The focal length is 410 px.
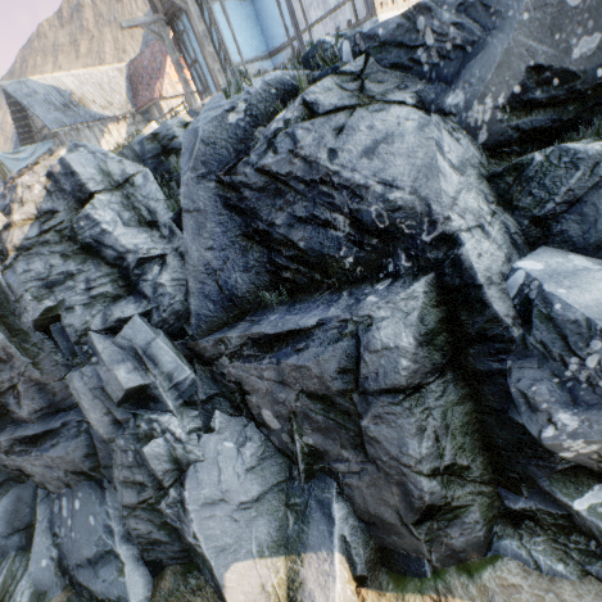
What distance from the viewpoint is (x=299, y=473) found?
7.05 metres

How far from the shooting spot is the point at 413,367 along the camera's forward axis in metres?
5.55

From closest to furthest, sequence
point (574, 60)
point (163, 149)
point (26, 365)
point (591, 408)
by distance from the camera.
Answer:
point (591, 408) → point (574, 60) → point (26, 365) → point (163, 149)

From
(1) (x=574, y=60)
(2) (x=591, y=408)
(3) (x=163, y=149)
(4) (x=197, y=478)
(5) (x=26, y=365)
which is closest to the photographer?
(2) (x=591, y=408)

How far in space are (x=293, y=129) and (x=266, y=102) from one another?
1165 mm

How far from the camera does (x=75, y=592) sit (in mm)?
8406

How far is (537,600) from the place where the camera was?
219 inches

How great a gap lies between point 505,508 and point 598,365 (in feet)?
10.3

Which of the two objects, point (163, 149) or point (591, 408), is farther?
point (163, 149)

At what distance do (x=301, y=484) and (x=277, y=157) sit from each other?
5.51 metres

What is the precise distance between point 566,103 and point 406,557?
755cm

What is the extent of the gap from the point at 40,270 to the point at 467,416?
777cm

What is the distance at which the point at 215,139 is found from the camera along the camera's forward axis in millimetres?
7578

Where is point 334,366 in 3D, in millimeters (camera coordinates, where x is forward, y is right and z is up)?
(5918, 507, -977)

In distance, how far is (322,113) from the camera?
6.61m

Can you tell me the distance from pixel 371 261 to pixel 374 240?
316mm

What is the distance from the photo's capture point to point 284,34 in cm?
1375

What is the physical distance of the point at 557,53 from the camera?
578 centimetres

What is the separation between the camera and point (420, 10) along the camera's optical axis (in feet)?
19.9

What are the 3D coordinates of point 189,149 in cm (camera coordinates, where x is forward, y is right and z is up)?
(776, -195, 265)

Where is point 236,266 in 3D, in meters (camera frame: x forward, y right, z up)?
(7.55, -1.12, 0.58)

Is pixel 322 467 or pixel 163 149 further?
pixel 163 149

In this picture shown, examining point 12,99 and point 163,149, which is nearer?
point 163,149
